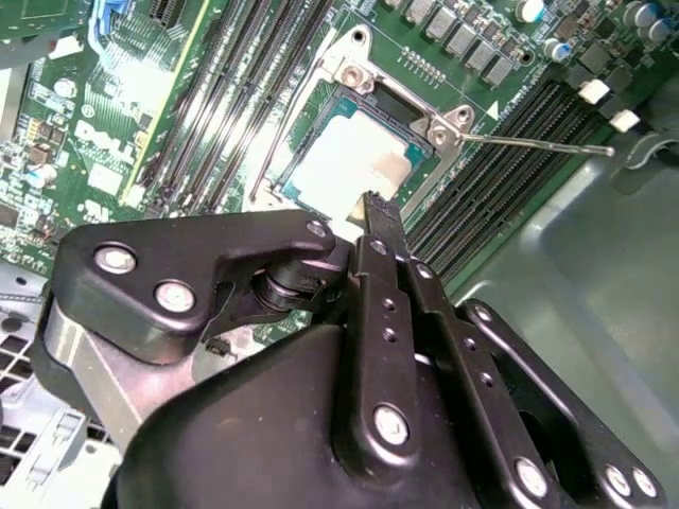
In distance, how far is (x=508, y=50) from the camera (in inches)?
6.63

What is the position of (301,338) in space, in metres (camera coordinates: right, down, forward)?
(-0.007, 0.017, 0.081)

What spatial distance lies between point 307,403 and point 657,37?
192mm

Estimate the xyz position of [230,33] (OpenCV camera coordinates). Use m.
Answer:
(-0.042, -0.085, 0.162)

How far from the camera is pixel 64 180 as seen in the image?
196 millimetres

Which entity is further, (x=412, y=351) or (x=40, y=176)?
(x=40, y=176)

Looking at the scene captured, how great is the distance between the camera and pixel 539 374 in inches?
4.09

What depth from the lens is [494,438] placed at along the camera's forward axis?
0.07 metres

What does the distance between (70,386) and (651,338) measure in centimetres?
16.8

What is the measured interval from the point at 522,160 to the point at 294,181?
4.13 inches

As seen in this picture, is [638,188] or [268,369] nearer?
[268,369]

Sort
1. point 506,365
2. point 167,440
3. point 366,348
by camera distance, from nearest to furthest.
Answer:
point 167,440, point 366,348, point 506,365

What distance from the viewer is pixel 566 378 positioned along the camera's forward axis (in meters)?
0.16

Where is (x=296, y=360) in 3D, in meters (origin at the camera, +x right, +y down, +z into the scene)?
(-0.007, 0.019, 0.075)

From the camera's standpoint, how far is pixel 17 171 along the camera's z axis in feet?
0.63

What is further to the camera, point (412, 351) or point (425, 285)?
point (425, 285)

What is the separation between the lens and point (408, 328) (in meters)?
0.09

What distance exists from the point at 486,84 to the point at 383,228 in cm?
8.6

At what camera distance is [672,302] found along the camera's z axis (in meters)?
0.14

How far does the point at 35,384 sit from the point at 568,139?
313 millimetres

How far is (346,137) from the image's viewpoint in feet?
0.59

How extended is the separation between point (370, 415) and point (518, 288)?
16.1 centimetres

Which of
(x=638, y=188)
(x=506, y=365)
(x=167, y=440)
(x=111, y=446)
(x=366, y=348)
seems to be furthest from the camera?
(x=111, y=446)
